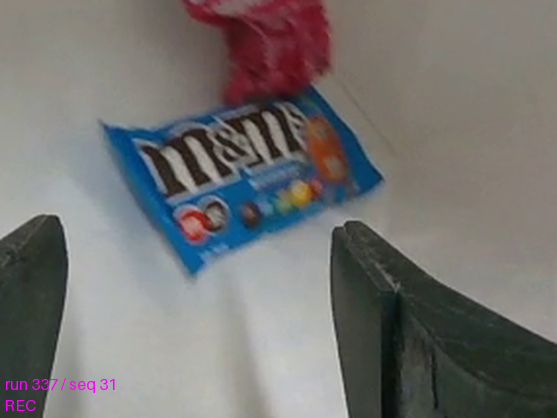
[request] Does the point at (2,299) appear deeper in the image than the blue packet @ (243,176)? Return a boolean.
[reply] false
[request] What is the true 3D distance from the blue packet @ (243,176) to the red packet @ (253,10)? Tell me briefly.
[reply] My estimate is 7 cm.
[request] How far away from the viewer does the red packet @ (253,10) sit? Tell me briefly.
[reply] It's 31 cm away.
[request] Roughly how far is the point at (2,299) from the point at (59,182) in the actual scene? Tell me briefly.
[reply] The distance is about 19 cm.
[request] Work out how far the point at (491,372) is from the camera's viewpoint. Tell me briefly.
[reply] 8 cm.
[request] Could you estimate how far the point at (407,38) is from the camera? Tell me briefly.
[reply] Looks like 40 cm.
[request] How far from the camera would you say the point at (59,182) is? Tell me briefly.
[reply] 29 cm from the camera.
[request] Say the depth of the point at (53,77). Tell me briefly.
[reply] About 29 cm.
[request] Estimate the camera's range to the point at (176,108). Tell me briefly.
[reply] About 32 cm from the camera.
